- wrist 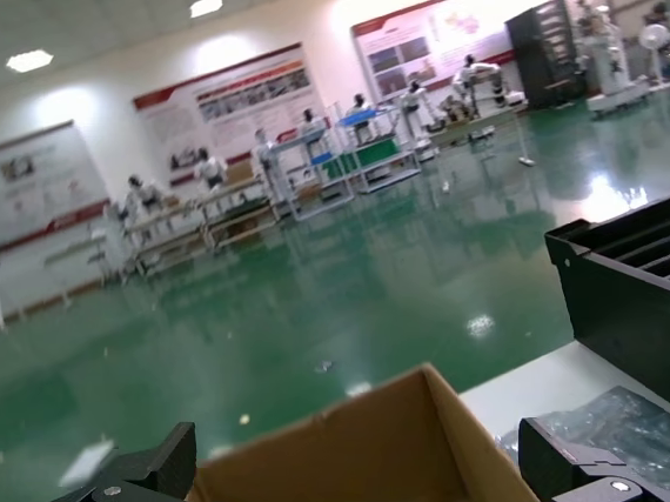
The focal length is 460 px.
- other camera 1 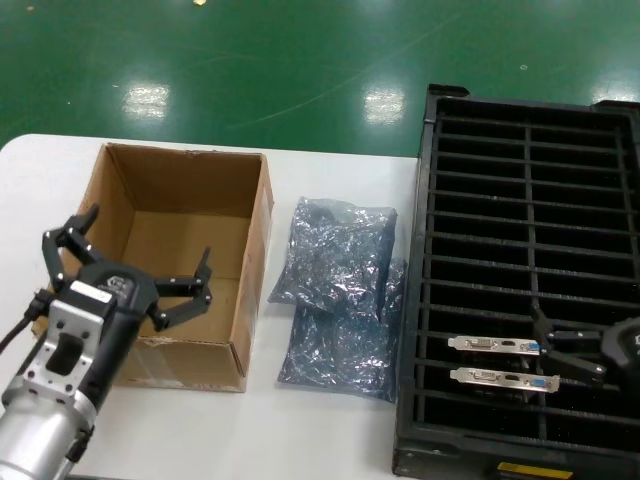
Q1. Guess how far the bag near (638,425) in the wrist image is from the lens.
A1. 0.46 m

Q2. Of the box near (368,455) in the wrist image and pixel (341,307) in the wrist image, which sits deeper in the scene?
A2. pixel (341,307) in the wrist image

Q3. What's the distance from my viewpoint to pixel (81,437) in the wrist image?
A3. 2.83 m

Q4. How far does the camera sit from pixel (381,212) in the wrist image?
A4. 5.34 m

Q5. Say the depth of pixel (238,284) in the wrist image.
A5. 4.70 m

